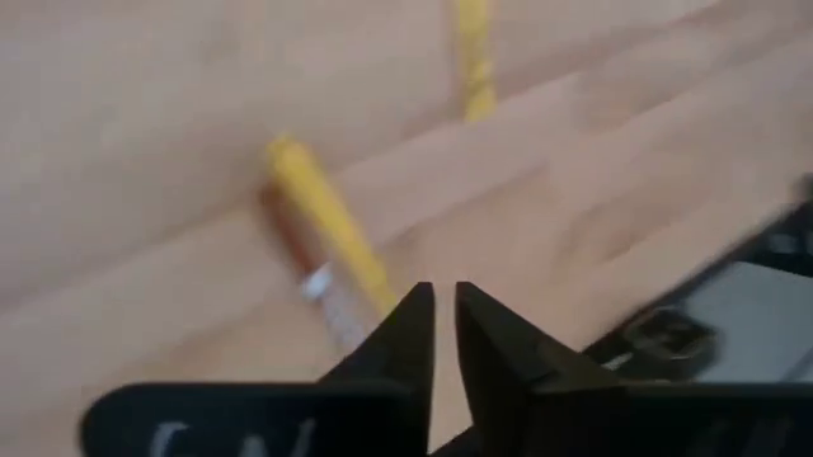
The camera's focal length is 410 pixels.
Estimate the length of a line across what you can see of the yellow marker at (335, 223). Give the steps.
Real span ≈ 2.0 cm
Endpoints: (320, 234), (350, 214)
Span in the image = √((350 - 320)² + (234 - 214)²) = 36 px
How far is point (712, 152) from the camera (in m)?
0.34
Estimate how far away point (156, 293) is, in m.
0.20
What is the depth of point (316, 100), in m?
0.21
